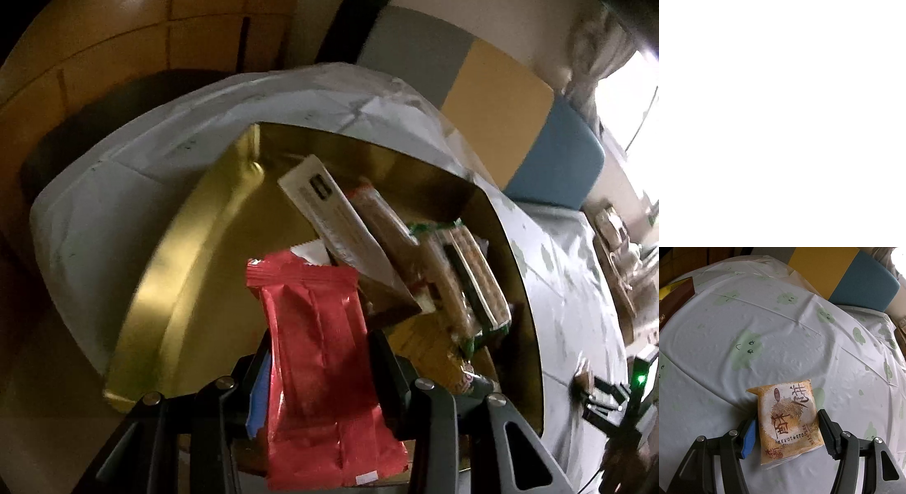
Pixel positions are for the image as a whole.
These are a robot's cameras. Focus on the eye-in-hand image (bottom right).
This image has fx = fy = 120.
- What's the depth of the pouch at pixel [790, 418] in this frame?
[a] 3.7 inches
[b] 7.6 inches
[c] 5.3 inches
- a
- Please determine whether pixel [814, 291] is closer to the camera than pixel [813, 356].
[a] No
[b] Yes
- a
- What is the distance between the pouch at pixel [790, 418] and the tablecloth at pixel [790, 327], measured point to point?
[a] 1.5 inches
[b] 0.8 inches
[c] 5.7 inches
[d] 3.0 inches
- c
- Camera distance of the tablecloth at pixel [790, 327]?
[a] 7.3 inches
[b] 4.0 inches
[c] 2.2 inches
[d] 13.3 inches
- a
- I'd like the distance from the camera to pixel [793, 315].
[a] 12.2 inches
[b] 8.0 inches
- b
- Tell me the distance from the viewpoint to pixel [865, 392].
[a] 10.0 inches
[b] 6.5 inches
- b
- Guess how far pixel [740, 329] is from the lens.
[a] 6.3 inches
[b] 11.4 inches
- a
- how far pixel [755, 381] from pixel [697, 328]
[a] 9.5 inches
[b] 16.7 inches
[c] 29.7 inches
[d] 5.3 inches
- d
